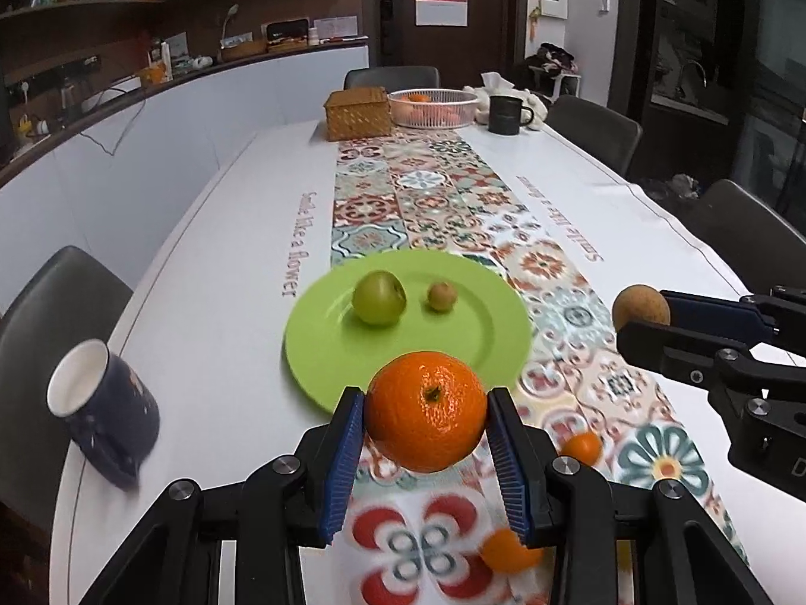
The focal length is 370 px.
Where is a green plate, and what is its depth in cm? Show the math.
Location: (332, 352)
Endpoints: (284, 341), (525, 308)
Apparent span = √((525 − 284)² + (341 − 308)²) = 243 px
Actual span ≈ 22.0 cm
Depth = focal length × actual span / apparent span = 370 × 22.0 / 243 = 33.5 cm
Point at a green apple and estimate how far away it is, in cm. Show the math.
Location: (378, 301)
Endpoints: (360, 280), (398, 318)
Apparent span = √((398 − 360)² + (318 − 280)²) = 54 px
Actual span ≈ 4.8 cm
Depth = focal length × actual span / apparent span = 370 × 4.8 / 54 = 32.9 cm
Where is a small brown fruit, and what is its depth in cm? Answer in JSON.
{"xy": [638, 301], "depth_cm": 12.9}
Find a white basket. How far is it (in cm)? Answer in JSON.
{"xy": [447, 107], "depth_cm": 83.3}
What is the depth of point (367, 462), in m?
0.243
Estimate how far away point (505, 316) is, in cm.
33.2
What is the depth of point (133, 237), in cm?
92.7
